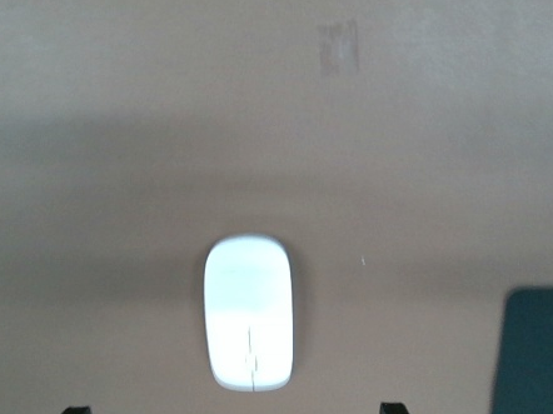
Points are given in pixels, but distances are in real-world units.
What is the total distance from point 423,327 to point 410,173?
0.11 meters

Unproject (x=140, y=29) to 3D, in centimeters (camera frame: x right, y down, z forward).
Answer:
(-8.1, -10.6, 29.2)

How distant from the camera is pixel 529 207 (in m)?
0.32

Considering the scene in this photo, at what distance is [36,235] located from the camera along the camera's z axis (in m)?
0.33

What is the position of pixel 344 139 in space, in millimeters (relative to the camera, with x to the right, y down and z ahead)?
(43, -42, 307)

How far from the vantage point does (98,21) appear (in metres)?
0.29

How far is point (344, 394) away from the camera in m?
0.35

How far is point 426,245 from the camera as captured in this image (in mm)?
324

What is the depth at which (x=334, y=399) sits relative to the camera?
35.5cm

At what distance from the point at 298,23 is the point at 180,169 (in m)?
0.12

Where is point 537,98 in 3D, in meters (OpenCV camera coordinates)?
(0.159, -0.066, 0.300)

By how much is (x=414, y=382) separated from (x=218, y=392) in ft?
0.48

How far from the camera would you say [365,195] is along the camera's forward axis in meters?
0.32

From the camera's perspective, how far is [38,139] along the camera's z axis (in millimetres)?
309

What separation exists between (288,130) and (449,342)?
188 millimetres

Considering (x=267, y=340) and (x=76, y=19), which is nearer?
(x=76, y=19)

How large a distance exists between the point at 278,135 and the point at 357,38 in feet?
0.24

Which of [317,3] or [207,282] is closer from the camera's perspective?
[317,3]

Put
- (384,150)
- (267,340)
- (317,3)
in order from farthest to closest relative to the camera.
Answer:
(267,340)
(384,150)
(317,3)

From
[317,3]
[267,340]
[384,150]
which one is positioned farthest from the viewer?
[267,340]

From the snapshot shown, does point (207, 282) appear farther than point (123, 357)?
No

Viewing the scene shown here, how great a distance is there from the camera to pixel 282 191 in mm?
316

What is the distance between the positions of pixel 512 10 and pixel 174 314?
0.29 m
